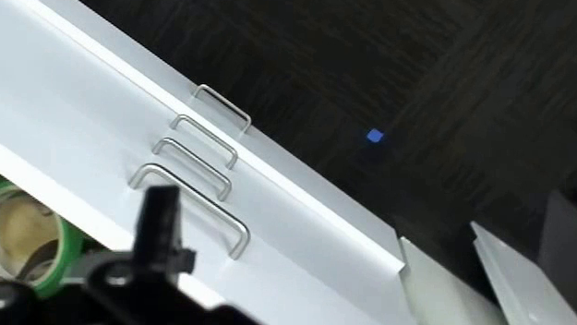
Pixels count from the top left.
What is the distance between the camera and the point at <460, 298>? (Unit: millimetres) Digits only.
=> 1174
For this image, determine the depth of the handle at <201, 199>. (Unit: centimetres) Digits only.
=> 54.2
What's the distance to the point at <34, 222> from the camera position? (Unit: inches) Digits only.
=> 23.4
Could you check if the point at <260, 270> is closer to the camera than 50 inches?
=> yes
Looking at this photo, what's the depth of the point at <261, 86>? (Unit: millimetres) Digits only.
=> 1275
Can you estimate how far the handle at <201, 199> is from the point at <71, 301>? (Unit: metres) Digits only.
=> 0.430
